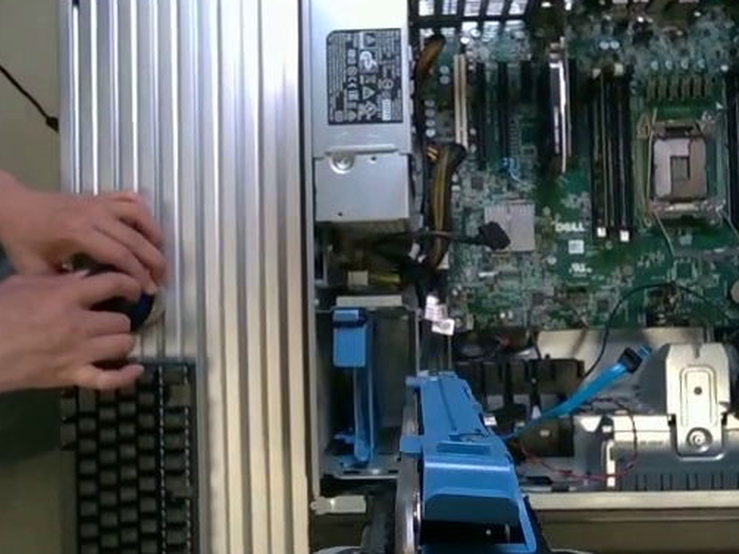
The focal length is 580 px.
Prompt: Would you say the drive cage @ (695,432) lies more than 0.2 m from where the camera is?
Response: Yes.

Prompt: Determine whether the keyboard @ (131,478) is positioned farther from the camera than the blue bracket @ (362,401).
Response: Yes.

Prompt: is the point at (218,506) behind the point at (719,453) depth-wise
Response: Yes.

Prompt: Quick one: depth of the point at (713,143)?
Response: 0.510 m, roughly.

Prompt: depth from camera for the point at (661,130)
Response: It's 0.514 m away.

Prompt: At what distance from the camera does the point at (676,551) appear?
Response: Approximately 0.358 m.

